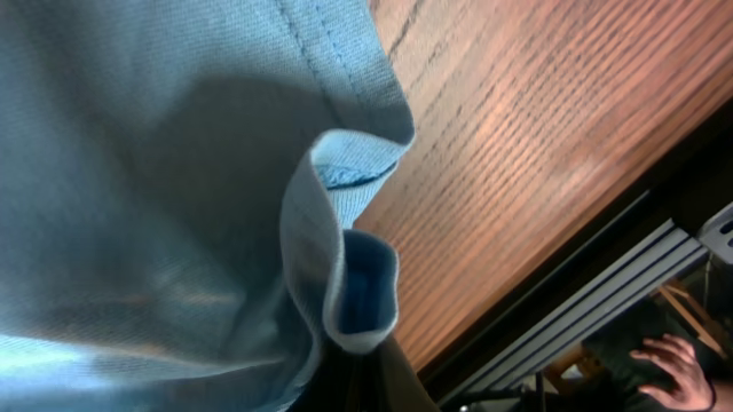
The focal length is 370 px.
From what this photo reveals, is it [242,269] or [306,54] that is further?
[242,269]

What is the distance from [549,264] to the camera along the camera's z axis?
16.5cm

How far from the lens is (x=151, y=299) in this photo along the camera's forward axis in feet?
0.316

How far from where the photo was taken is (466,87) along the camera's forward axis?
93mm

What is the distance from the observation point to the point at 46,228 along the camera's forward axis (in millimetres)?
80

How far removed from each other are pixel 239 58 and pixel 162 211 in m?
0.040

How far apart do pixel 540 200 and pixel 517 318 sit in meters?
0.067

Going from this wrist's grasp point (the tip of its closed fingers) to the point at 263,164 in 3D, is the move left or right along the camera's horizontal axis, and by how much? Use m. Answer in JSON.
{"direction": "left", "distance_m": 0.024}

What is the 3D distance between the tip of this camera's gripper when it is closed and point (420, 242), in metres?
0.045

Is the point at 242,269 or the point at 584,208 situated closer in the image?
the point at 242,269

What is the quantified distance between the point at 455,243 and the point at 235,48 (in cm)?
9.7

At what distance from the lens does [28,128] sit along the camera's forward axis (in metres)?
0.068

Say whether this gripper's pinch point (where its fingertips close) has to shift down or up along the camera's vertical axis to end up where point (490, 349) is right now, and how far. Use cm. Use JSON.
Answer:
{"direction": "down", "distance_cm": 3.5}

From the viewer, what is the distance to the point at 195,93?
7.4cm

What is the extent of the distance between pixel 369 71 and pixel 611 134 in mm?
91

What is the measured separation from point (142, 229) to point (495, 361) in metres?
0.163

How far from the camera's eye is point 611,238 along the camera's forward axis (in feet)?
0.494

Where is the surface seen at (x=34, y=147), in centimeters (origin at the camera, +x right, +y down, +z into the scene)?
(-6.4, -1.1, 7.0)

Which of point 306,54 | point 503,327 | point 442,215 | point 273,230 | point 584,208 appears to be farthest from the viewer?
point 503,327

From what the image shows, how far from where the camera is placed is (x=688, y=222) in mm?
131

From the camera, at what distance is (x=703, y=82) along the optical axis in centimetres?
12.0

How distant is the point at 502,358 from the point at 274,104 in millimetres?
163

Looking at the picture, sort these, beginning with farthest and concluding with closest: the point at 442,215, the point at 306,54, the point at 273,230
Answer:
the point at 442,215 → the point at 273,230 → the point at 306,54

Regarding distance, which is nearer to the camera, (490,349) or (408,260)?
(408,260)

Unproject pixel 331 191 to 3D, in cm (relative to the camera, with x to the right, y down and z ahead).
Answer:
(-0.9, -0.4, 9.1)

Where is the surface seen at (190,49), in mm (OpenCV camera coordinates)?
(-33, -29, 69)

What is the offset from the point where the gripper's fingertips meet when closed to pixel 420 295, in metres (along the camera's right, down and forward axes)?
(0.022, 0.003, 0.058)
